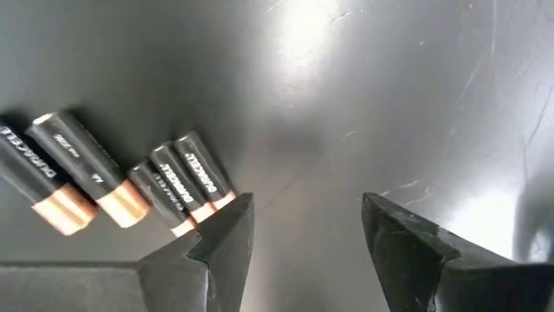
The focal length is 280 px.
Input: What's the grasp width for the Duracell battery at column 56, row 130 in cm? Tell me briefly.
Output: The true width of the Duracell battery at column 56, row 130 is 1.5 cm.
Input: Work out how long the Duracell battery at column 56, row 130 is. (Unit: cm) Tell me briefly.
Output: Measured along its longest side, the Duracell battery at column 56, row 130 is about 5.1 cm.
Input: I'd like the distance from the camera to the Duracell battery at column 56, row 130. (Unit: cm) Tell me briefly.
Output: The range from the camera to the Duracell battery at column 56, row 130 is 9.9 cm.
